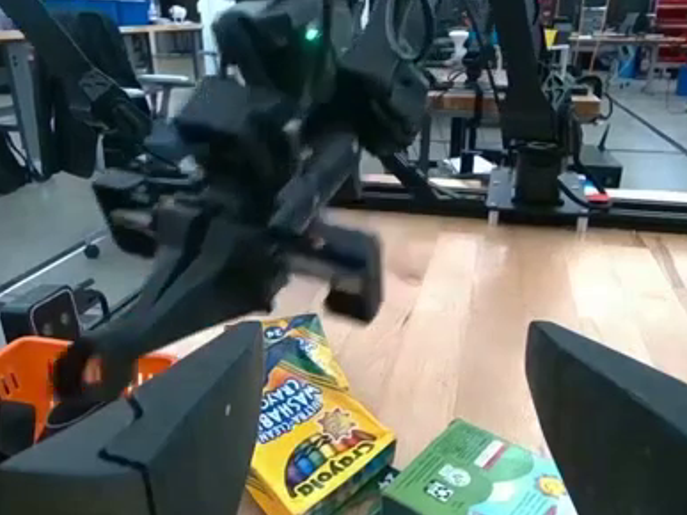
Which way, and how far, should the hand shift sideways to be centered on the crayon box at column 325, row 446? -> For the crayon box at column 325, row 446: 2.3 centimeters to the left.
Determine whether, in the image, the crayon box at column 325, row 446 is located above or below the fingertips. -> The crayon box at column 325, row 446 appears below the fingertips in the image.
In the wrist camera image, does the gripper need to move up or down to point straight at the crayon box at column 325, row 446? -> Head down to aim at the crayon box at column 325, row 446.
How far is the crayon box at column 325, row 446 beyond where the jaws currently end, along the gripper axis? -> Approx. 15.0 centimeters.
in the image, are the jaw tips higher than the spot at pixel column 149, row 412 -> Yes.
